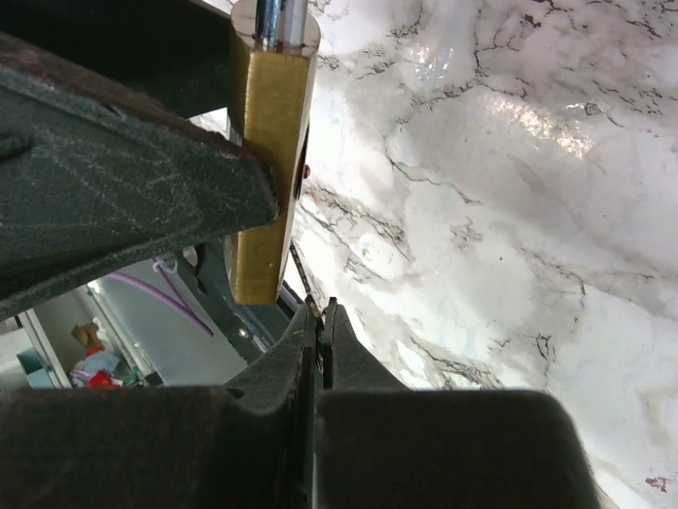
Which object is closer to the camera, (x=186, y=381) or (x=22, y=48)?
(x=22, y=48)

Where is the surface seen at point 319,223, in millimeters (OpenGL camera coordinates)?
(-15, 22, -272)

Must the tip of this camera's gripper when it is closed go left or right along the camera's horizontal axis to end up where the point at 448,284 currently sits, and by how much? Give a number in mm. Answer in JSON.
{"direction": "right", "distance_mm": 61}

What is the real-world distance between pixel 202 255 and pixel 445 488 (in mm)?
424

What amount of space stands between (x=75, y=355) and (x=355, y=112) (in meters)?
2.395

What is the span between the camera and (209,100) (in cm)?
12.2

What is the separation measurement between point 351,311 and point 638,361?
16.4 centimetres

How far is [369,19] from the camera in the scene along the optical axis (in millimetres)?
189

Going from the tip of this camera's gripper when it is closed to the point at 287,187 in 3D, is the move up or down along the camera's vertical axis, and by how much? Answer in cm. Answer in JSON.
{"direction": "up", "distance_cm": 3.2}

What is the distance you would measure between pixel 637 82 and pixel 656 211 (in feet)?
0.140

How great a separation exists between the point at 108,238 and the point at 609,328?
17.6cm

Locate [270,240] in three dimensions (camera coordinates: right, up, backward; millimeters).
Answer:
(-14, 3, -79)

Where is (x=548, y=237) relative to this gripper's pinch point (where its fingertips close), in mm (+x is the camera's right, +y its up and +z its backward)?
(90, 28, -18)

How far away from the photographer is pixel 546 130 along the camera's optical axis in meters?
0.153

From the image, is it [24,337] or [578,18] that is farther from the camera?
[24,337]

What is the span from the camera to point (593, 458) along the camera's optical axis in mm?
189

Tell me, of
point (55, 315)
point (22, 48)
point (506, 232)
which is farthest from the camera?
point (55, 315)

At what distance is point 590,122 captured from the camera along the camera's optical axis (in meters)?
0.142

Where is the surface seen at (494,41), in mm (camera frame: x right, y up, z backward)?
(57, 81, -155)

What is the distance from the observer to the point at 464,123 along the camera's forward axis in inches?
6.90

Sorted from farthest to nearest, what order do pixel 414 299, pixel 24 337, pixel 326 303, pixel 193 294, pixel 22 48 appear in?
pixel 24 337, pixel 193 294, pixel 326 303, pixel 414 299, pixel 22 48

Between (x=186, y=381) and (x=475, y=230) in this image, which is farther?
(x=186, y=381)

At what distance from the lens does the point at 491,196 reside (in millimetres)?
179

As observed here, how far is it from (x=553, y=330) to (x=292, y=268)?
0.615 ft

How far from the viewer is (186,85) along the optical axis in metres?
0.119

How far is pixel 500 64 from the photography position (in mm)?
156

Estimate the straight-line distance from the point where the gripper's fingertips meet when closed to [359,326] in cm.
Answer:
13.6
